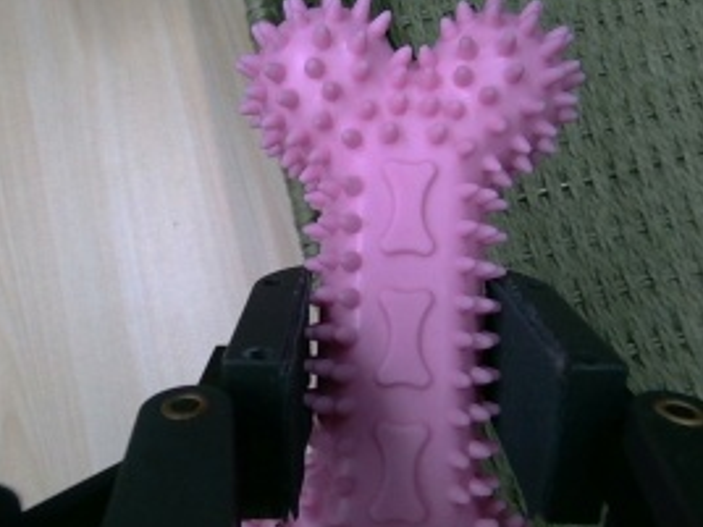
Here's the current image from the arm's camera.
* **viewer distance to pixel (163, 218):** 11.0 in
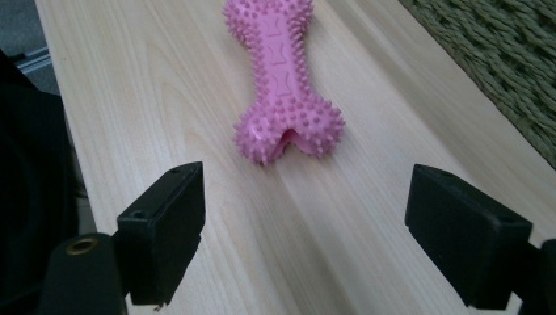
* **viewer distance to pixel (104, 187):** 6.7 in
